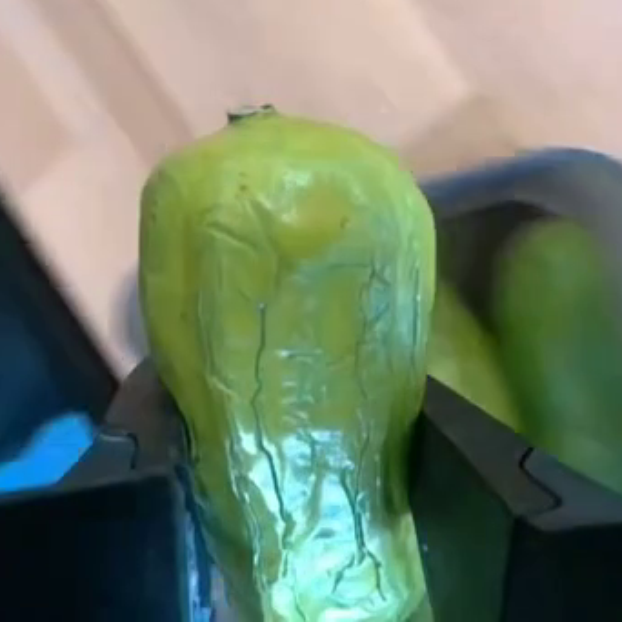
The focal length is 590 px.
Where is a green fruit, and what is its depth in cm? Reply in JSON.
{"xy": [288, 230], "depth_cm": 7.2}
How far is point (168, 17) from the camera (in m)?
0.273
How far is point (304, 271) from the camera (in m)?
0.073
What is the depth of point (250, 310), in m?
0.073
